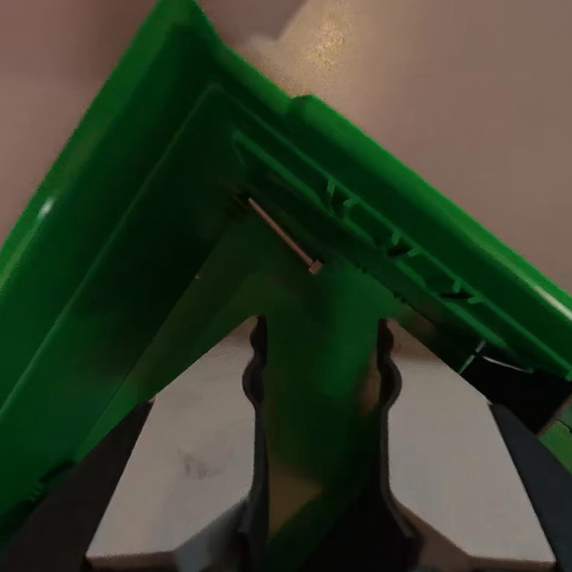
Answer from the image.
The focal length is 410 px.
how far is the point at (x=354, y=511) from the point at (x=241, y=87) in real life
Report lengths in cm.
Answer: 18.5 centimetres.
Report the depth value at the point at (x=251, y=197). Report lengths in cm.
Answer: 19.6 centimetres.
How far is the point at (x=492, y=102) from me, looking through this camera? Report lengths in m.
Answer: 0.192 metres.
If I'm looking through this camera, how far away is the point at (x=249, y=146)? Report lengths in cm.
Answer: 14.6 centimetres.
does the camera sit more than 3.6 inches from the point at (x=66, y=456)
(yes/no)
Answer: Yes.
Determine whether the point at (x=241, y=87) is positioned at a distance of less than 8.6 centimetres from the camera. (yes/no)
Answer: No.
